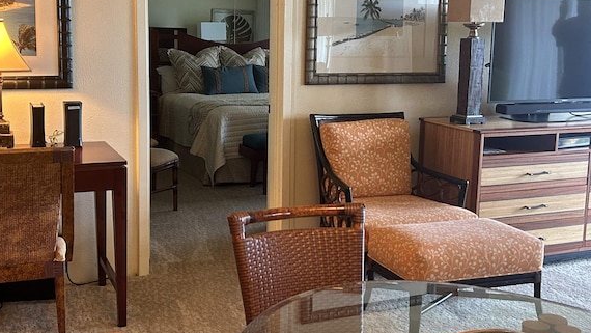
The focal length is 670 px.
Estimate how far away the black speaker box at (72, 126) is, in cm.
322.7
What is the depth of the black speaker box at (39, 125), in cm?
314.5
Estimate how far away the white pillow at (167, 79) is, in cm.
726.2
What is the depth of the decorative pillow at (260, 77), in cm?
719.9
